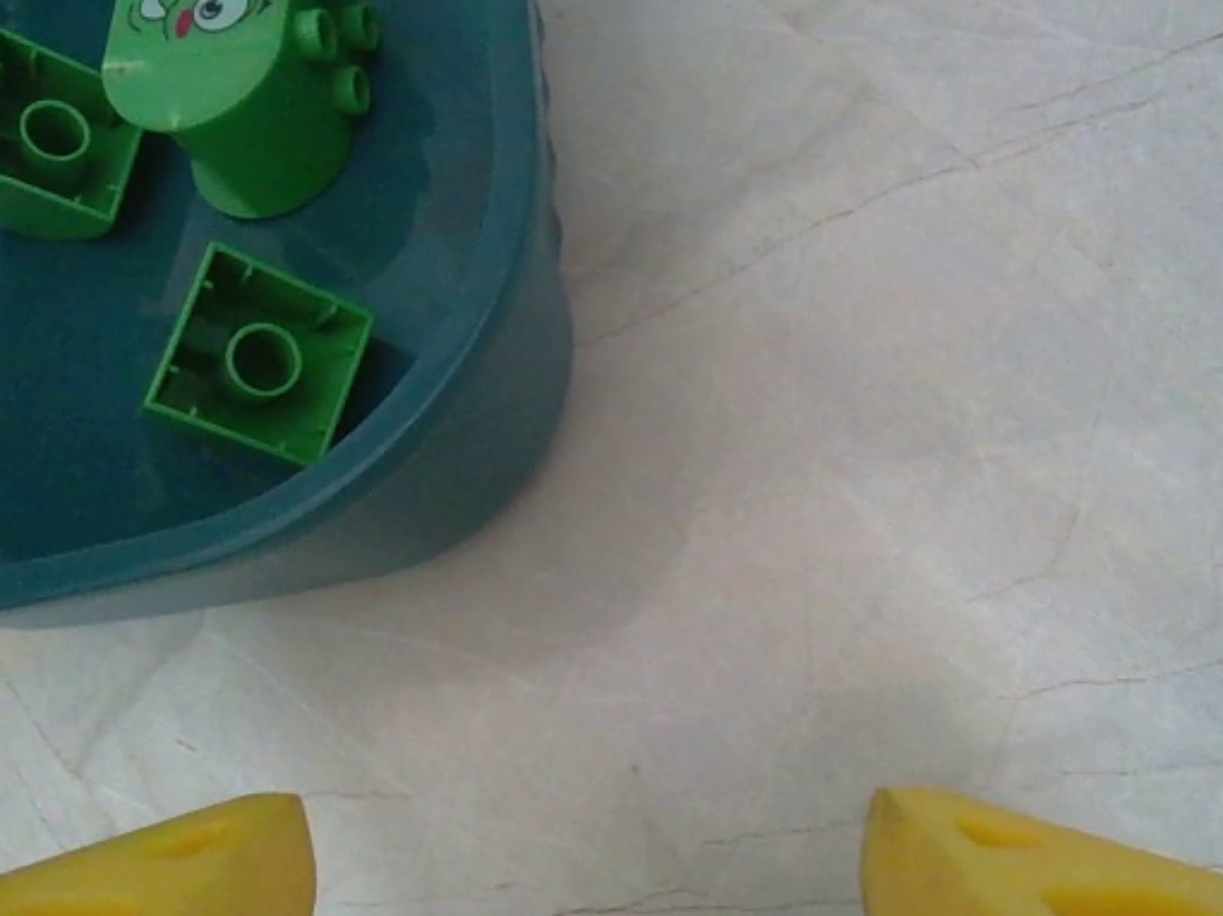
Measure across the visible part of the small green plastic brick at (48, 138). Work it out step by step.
True size ~ 3.9 cm
Edges: (15, 228), (78, 62)
Size in the image = sqrt((78 - 15)**2 + (228 - 62)**2) = 178 px
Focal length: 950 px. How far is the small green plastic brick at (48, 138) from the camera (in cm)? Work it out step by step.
Distance from the camera = focal length * true size / size in the image = 950 * 3.9 / 178 = 20.8 cm
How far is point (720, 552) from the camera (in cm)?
15.9
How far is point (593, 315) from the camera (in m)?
0.18
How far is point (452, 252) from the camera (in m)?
0.19
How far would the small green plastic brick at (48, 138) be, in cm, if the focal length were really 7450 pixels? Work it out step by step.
Distance from the camera = focal length * true size / size in the image = 7450 * 3.9 / 178 = 163.2 cm
